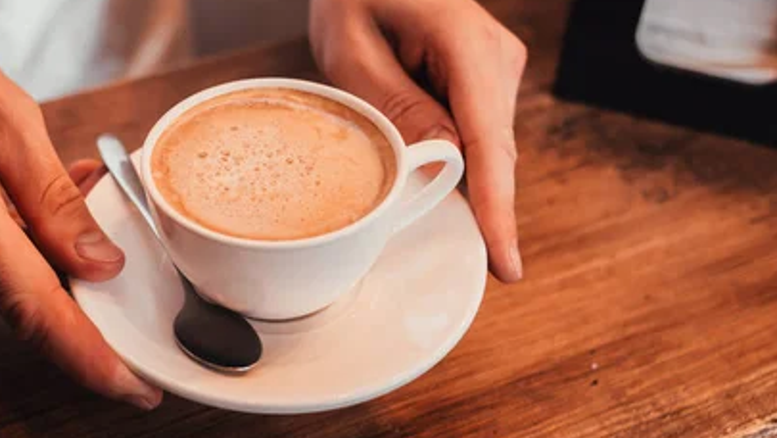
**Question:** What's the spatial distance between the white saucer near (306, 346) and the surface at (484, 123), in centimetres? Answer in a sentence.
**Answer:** A string stretched from the white saucer near (306, 346) to the surface at (484, 123) would measure 13 cm.

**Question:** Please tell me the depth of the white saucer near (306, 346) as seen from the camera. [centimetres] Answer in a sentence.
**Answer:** The depth at the white saucer near (306, 346) is 55 cm.

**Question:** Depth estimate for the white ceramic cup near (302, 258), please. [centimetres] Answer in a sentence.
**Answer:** The white ceramic cup near (302, 258) lies at roughly 53 cm from the camera.

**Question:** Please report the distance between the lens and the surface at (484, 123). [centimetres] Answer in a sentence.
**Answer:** The z-distance from the camera to the surface at (484, 123) is 61 cm.

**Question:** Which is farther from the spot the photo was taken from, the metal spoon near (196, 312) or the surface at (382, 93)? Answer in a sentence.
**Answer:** Out of the metal spoon near (196, 312) and the surface at (382, 93), the one further from the camera is the surface at (382, 93).

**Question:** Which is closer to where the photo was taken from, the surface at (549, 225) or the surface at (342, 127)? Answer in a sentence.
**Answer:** Depth-wise, of the surface at (549, 225) and the surface at (342, 127), the nearer is the surface at (342, 127).

